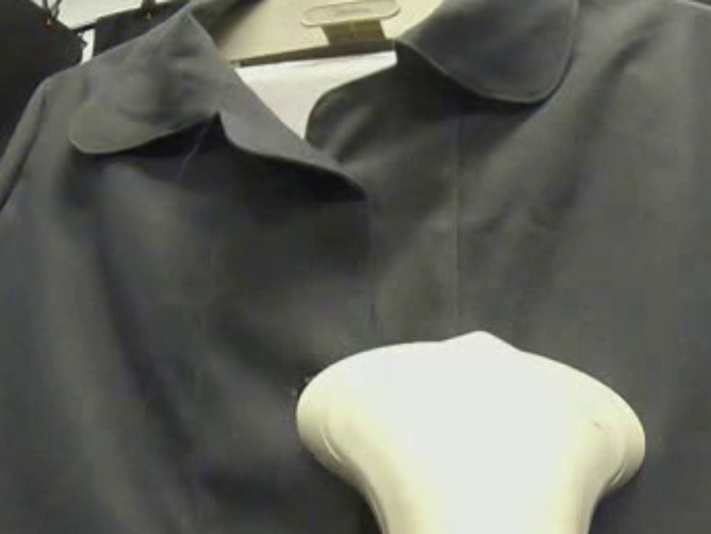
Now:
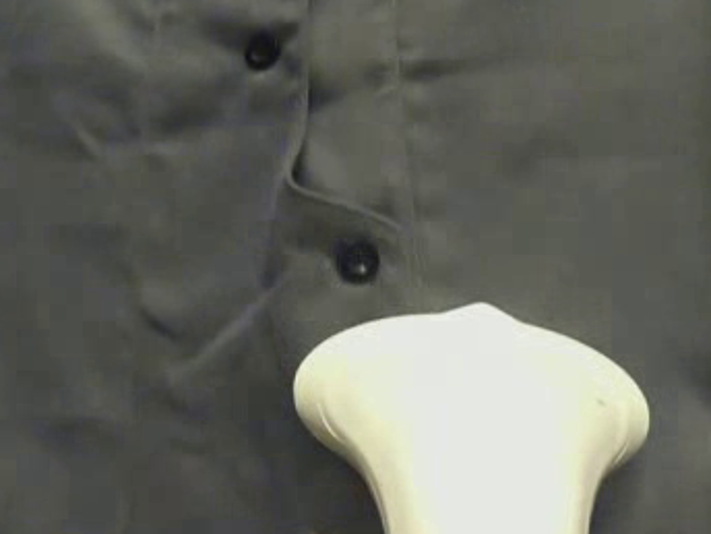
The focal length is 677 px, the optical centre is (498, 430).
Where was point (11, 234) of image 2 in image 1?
out of view
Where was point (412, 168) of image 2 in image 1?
out of view
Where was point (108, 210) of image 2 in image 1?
out of view
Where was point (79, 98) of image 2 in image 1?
out of view
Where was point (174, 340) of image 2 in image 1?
out of view
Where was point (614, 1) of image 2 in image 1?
out of view
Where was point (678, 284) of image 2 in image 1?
out of view
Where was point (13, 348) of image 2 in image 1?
out of view
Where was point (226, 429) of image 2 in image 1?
out of view
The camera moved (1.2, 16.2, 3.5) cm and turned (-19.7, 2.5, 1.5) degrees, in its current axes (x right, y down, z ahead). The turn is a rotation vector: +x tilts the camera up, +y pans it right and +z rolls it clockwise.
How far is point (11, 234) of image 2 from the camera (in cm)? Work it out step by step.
Same point in image 1: out of view, so can't triangulate
Depth by eye ≈ 22.0 cm
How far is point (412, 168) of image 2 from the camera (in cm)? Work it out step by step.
Same point in image 1: out of view, so can't triangulate
Depth by eye ≈ 22.9 cm
